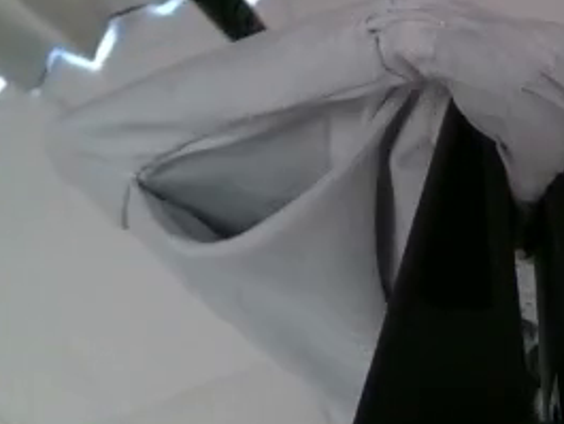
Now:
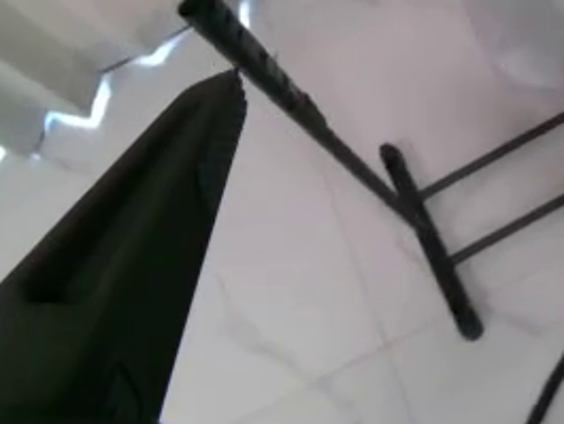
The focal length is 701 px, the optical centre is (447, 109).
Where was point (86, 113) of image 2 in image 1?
[90, 55]
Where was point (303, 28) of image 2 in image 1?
[317, 0]
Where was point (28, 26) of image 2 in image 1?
out of view
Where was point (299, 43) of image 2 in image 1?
[311, 14]
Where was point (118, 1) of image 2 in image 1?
out of view
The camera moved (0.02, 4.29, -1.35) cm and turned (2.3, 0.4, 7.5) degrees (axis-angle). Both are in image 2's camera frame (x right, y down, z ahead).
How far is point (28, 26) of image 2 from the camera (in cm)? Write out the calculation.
Same point in image 1: out of view, so can't triangulate
Depth by eye ≈ 147.8 cm
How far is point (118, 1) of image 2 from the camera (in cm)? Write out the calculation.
Same point in image 1: out of view, so can't triangulate
Depth by eye ≈ 153.7 cm
